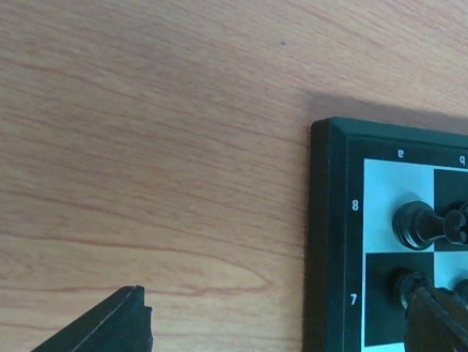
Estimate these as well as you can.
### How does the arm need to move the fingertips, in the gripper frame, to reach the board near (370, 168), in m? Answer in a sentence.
Move the gripper 0.032 m to the right, 0.007 m up and 0.063 m forward.

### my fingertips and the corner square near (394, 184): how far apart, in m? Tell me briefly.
Roughly 0.076 m.

